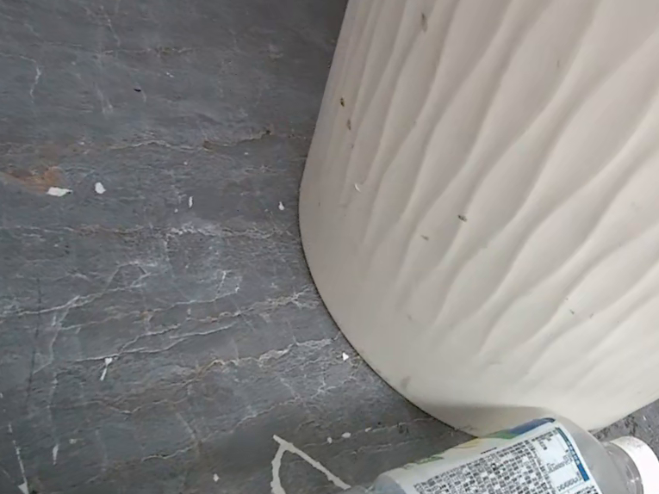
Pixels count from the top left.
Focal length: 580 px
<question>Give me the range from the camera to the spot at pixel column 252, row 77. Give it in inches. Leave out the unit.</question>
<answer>13.7</answer>
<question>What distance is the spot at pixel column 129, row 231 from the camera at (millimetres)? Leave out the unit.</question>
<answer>268</answer>
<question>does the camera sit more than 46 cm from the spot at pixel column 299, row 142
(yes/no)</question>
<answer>no</answer>
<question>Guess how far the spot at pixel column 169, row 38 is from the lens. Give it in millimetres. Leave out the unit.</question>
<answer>344</answer>
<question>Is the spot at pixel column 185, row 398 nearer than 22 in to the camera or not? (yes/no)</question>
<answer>yes</answer>
